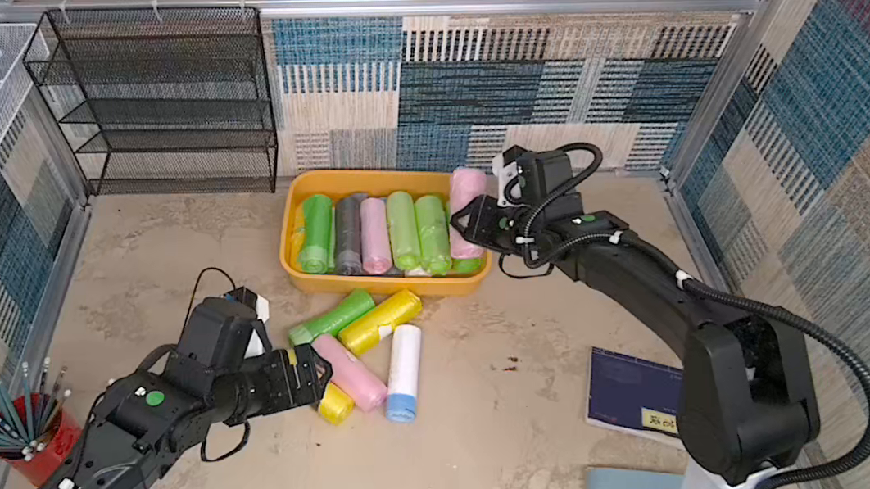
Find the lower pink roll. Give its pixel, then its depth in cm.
(376, 244), 103.7 cm
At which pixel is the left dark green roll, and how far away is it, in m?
(318, 209), 1.087 m
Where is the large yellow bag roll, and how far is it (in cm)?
(296, 214), 111.3 cm
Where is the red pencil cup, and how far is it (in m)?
(20, 428), 0.826 m
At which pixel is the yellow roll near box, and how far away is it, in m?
(399, 308), 1.004 m
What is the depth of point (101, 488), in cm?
48.3
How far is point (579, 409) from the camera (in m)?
0.928
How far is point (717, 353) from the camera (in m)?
0.500
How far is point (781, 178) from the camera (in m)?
0.966
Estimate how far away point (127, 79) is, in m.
1.080
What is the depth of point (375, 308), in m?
1.005
